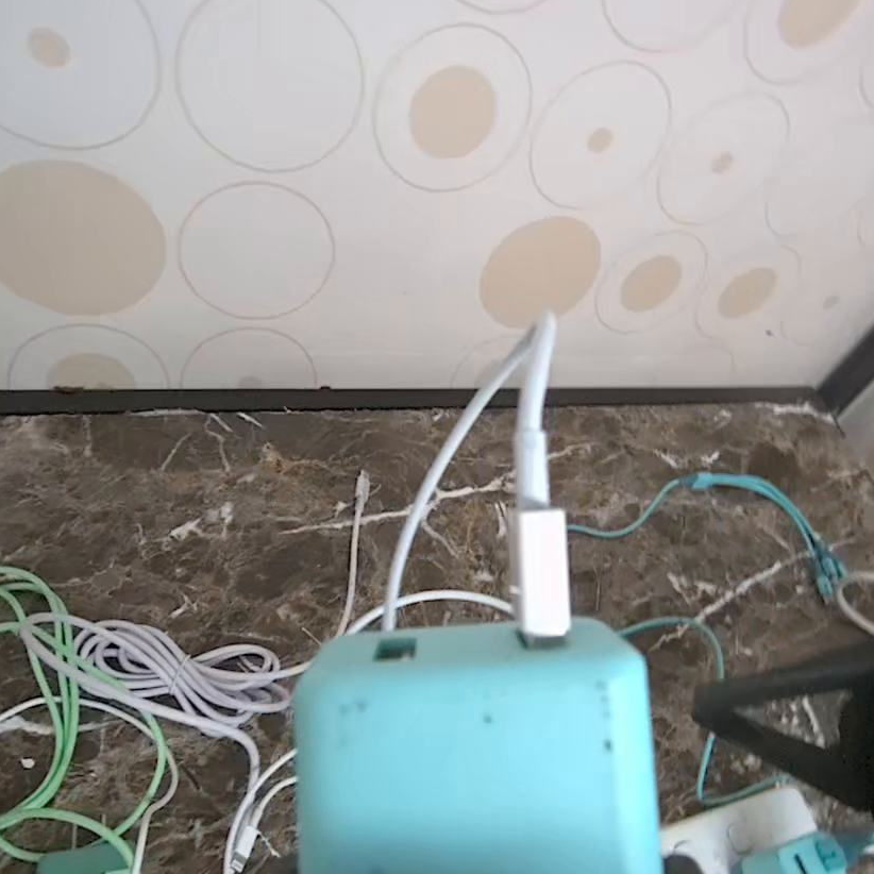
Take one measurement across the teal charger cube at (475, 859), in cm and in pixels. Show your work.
Actual span ≈ 3.9 cm
Edge pixels: (299, 873), (659, 846)
Span in the image = sqrt((659 - 299)^2 + (873 - 846)^2) = 361 px
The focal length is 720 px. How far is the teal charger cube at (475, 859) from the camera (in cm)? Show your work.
Depth = focal length * actual span / span in the image = 720 * 3.9 / 361 = 7.8 cm
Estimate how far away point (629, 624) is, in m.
0.536
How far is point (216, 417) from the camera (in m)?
0.523
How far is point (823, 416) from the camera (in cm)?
77.1
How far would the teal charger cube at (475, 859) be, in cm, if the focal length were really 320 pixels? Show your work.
Depth = focal length * actual span / span in the image = 320 * 3.9 / 361 = 3.5 cm
